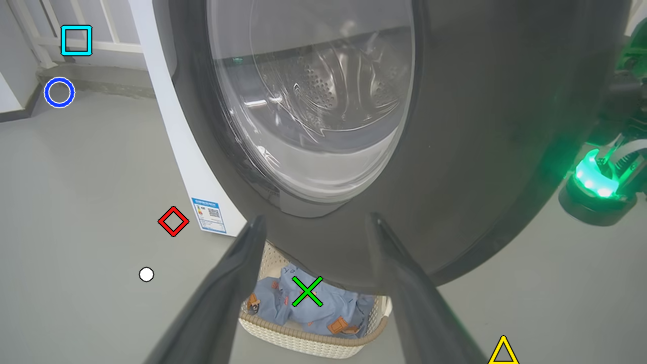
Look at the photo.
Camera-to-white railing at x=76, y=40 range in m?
about 1.072 meters

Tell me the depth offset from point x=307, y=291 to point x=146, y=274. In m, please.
about 0.105 meters

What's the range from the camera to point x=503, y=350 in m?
about 0.475 meters

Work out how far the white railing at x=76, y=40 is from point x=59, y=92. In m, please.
about 0.279 meters

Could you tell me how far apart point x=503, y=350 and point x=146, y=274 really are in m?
about 0.753 meters

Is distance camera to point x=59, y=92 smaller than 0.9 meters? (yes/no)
no

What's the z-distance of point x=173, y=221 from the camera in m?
about 0.660 meters

